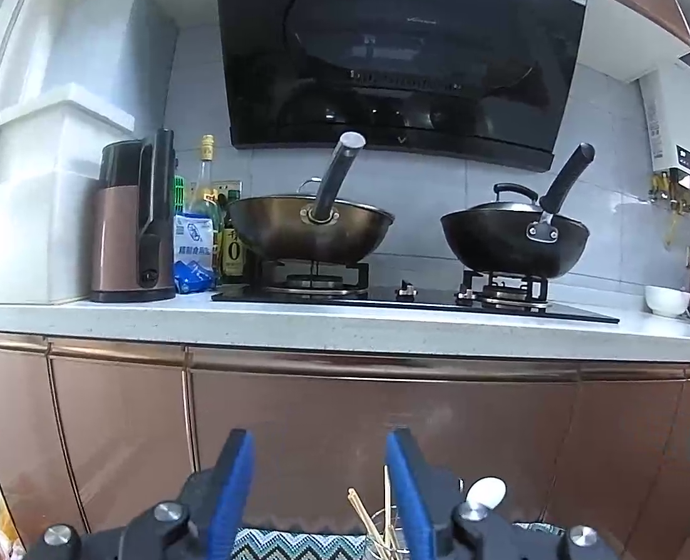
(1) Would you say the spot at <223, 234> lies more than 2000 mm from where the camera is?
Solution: Nope.
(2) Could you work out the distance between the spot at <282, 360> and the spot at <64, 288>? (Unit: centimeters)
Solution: My estimate is 37.4 cm.
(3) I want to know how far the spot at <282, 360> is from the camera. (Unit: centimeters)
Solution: 47.0 cm.
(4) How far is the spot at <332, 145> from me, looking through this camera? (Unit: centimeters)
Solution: The depth is 100.0 cm.
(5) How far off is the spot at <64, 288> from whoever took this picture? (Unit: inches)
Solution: 19.2 in, roughly.
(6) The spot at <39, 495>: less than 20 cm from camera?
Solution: Nope.
